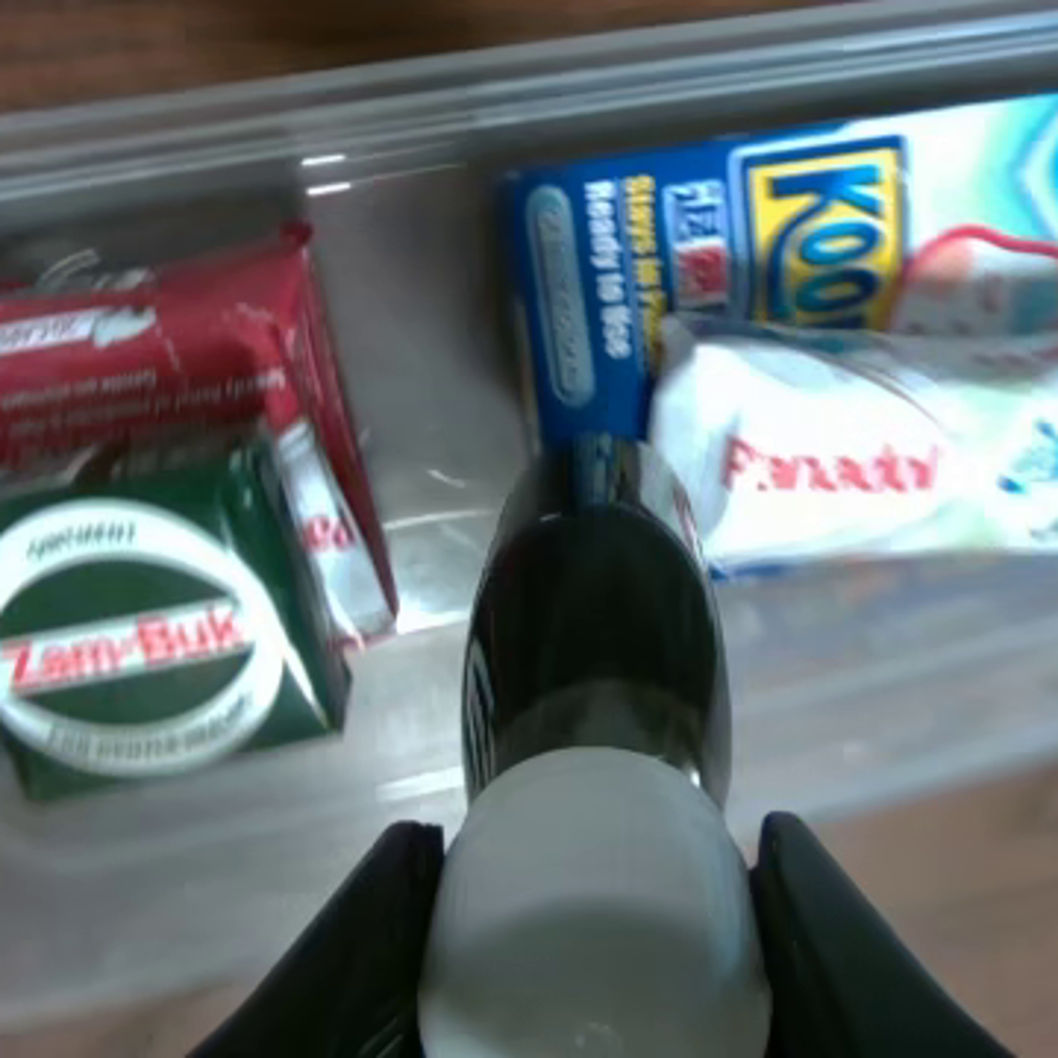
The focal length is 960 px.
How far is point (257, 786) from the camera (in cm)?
25.6
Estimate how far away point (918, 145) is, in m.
0.208
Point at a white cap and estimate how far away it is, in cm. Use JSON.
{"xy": [592, 956], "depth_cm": 7.1}
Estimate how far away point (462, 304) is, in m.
0.226
